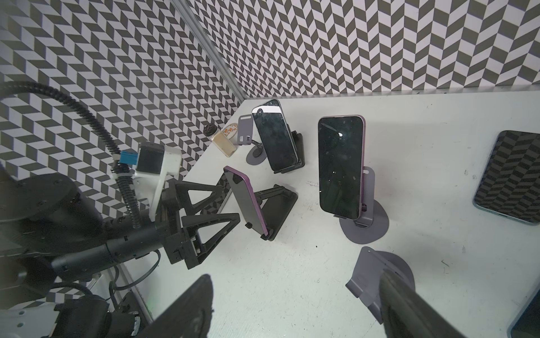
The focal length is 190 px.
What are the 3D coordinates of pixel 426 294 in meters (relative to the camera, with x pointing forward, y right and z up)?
(0.260, 0.193, -0.151)

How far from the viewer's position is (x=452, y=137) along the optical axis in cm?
36.0

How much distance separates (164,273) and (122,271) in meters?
0.18

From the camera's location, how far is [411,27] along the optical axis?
0.38 meters

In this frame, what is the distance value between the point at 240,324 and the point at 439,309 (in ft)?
1.02

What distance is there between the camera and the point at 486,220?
10.79 inches

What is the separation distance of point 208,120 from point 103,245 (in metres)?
0.61

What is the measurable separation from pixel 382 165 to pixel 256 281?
334 millimetres

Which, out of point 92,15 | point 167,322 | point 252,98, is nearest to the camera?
point 167,322

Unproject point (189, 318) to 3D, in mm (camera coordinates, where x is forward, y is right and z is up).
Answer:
(72, -37, -51)

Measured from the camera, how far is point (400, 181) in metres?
0.36

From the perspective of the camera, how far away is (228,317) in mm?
358

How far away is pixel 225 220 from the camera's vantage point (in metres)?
0.28

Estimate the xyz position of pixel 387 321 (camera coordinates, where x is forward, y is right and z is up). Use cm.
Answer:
(8.4, 4.5, -6.0)

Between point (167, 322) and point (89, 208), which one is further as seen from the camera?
point (89, 208)

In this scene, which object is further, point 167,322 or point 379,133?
point 379,133

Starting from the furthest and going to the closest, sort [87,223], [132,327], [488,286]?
[132,327], [488,286], [87,223]

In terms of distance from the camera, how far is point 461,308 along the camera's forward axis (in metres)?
0.24

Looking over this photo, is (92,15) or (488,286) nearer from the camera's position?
(488,286)

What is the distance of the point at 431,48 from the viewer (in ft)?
1.27

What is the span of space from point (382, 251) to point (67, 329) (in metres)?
0.56

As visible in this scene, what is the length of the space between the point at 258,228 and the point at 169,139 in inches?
19.77

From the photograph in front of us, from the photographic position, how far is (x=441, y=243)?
28.3 centimetres
